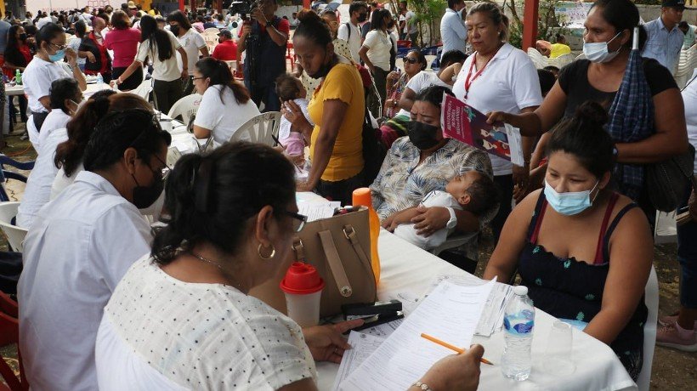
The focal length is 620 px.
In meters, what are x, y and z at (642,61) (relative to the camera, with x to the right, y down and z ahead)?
(1.15, -0.52, 2.40)

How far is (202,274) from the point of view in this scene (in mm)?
1189

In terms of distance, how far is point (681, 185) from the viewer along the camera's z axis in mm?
2508

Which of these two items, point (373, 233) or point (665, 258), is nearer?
point (373, 233)

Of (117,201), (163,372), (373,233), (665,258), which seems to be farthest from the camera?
(665,258)

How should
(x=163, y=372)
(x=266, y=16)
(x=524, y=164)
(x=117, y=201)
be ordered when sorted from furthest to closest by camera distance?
(x=266, y=16) → (x=524, y=164) → (x=117, y=201) → (x=163, y=372)

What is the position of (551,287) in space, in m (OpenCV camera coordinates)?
(0.68, 0.31, 2.05)

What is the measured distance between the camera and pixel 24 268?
1832 millimetres

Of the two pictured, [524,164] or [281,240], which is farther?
[524,164]

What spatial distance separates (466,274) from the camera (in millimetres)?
2049

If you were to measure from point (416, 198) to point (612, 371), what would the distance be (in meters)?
1.44

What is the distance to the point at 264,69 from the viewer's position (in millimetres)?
6367

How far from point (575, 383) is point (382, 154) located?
212 centimetres

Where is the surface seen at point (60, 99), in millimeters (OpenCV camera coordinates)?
(-1920, -638, 4105)

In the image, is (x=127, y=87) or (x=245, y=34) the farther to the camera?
(x=127, y=87)

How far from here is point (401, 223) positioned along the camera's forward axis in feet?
8.87

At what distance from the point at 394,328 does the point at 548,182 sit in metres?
0.76

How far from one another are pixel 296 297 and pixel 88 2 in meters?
27.3

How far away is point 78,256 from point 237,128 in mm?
2937

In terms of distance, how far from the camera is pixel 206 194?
1.19 meters

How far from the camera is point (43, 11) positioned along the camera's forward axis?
2284 cm

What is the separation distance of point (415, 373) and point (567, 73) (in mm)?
1854

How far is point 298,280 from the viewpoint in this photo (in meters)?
1.62
